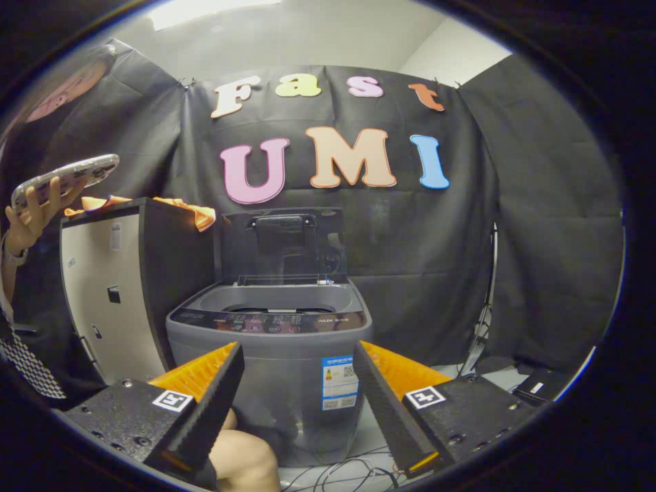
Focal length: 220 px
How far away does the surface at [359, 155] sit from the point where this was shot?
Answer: 79.6 cm
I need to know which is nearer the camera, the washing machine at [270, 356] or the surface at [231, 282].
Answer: The washing machine at [270, 356]
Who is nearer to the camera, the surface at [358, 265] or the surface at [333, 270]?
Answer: The surface at [333, 270]
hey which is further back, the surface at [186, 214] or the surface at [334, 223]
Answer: The surface at [334, 223]
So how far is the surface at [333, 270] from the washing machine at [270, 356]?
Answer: 33.8 cm
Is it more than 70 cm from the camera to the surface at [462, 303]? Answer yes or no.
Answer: Yes
